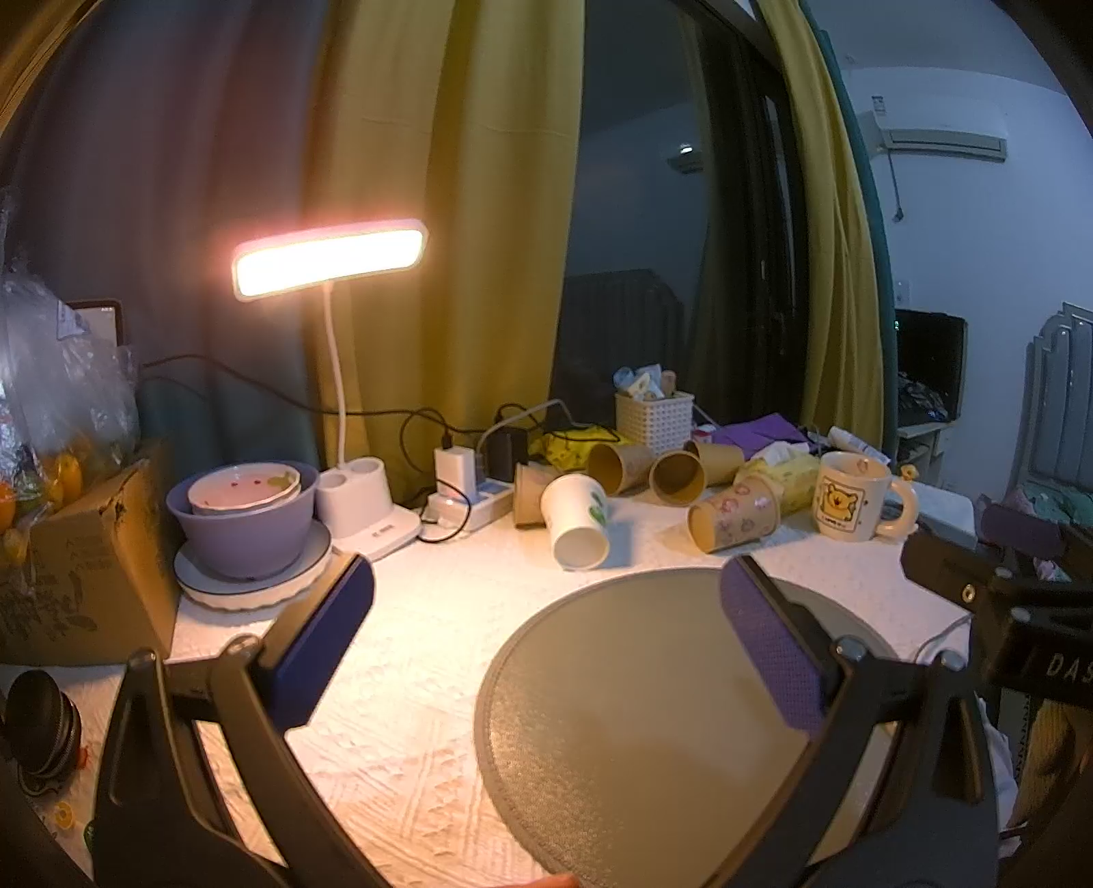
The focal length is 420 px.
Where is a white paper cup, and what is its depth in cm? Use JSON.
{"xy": [574, 501], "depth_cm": 40.5}
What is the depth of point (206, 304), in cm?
32.1
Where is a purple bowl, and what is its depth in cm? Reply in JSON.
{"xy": [256, 544], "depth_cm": 28.8}
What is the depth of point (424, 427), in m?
0.492
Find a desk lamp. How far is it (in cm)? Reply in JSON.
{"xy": [354, 504], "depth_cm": 41.5}
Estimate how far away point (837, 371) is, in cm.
98.1
